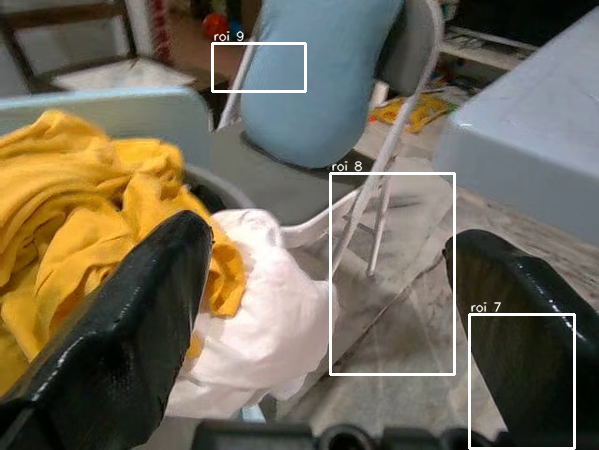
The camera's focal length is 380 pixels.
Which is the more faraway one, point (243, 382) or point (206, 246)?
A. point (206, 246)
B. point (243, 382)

B.

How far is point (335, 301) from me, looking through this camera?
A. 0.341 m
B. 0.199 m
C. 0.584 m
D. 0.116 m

A.

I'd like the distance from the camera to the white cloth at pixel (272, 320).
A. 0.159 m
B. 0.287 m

B.

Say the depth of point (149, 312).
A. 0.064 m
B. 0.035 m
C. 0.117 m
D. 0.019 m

A.

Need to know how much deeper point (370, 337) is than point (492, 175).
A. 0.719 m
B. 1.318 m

A.

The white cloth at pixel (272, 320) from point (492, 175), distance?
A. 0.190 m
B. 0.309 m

A.

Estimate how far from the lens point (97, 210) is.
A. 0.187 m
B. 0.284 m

B.

